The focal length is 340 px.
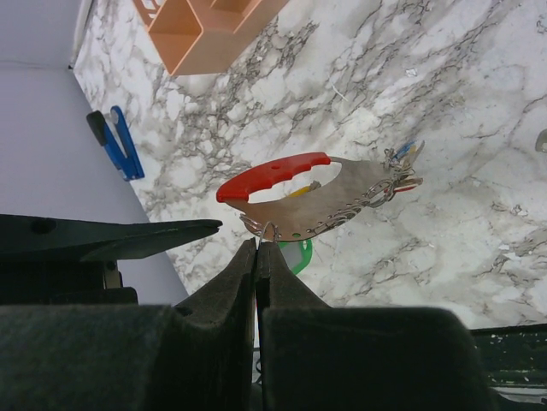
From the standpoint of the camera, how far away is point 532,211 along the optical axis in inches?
11.72

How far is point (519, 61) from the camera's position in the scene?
0.886ft

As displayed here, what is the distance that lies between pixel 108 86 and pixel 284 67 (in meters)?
0.44

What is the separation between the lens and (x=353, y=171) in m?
0.23

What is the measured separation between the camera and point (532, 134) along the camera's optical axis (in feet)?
0.92

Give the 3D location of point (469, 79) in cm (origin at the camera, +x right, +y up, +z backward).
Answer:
(17.2, 11.3, -29.4)

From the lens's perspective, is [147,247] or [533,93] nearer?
[147,247]

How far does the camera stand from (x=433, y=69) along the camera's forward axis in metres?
0.31

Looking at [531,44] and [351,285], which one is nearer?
[531,44]

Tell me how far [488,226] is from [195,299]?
0.33 meters

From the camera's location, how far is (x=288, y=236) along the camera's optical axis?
17.1cm

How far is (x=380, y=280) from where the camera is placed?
420 millimetres

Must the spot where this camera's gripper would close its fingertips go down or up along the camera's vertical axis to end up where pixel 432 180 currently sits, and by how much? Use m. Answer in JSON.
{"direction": "up", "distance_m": 0.046}

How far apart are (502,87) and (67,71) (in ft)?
2.85

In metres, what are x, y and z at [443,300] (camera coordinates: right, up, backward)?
(0.190, -0.106, -0.378)

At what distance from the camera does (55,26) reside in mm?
659

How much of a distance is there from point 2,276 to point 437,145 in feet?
1.13

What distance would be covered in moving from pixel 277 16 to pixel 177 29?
0.13 metres

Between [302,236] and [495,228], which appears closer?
[302,236]

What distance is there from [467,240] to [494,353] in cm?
13.3

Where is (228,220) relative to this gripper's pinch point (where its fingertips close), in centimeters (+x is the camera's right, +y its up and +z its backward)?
(-7.1, -0.4, -41.9)

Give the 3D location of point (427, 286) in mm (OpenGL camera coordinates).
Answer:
(175, -91, -384)

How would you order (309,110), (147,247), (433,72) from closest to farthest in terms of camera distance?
1. (147,247)
2. (433,72)
3. (309,110)

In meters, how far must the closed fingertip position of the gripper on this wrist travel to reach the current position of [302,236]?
0.03

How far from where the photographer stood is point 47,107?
2.370 ft

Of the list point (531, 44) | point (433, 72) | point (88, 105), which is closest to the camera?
point (531, 44)

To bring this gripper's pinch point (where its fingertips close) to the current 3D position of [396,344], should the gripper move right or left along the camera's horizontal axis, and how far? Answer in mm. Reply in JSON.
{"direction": "right", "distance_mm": 18}
